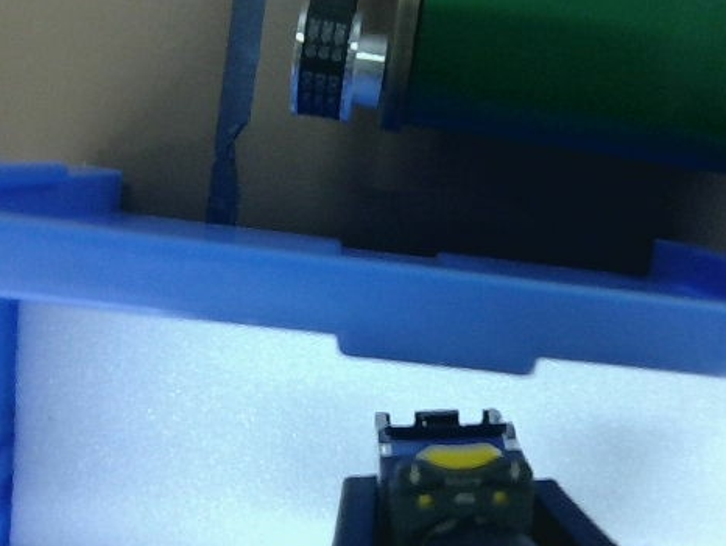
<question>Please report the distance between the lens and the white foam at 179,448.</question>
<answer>Approx. 228 mm.</answer>
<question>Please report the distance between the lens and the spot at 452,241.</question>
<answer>Approx. 241 mm.</answer>
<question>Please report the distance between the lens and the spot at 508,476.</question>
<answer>Approx. 132 mm.</answer>
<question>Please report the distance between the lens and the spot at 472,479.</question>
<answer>Approx. 131 mm.</answer>
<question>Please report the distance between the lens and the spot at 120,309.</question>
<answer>Approx. 105 mm.</answer>
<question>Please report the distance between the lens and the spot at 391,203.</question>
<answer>Approx. 239 mm.</answer>
